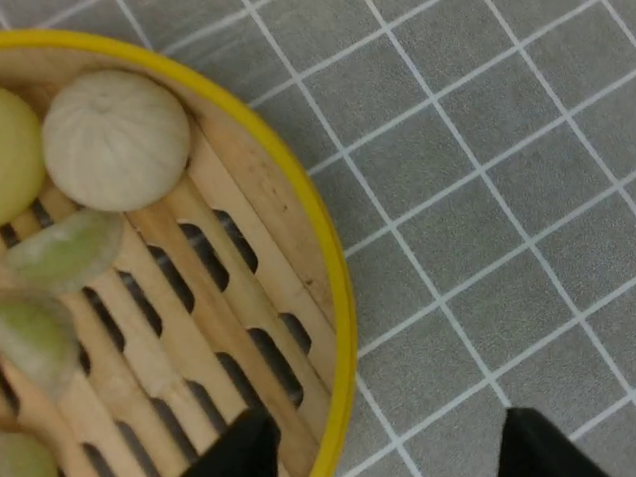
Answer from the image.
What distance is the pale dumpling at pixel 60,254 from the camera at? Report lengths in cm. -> Depth: 25.9 cm.
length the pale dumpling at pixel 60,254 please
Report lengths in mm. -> It's 43 mm long.
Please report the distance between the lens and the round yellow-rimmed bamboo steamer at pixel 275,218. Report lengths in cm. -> Estimated at 26.8 cm.
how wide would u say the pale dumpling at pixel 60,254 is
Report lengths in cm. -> Around 2.4 cm, I'd say.
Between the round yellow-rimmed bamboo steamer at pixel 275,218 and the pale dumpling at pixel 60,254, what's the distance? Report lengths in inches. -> The distance is about 3.0 in.
